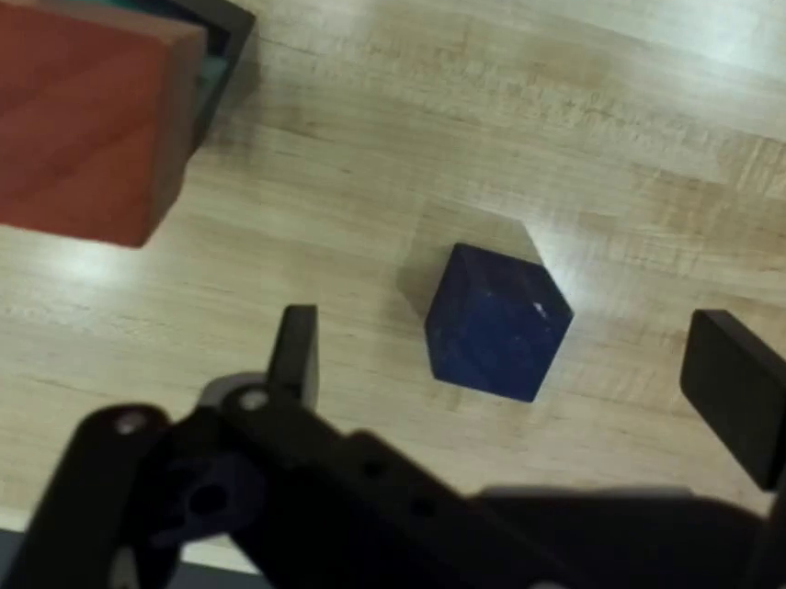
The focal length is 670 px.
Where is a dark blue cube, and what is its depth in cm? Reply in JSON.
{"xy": [495, 328], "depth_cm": 29.7}
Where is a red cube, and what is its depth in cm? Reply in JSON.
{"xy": [42, 120], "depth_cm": 14.9}
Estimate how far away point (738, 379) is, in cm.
13.7
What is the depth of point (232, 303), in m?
0.349
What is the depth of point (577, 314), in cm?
35.3
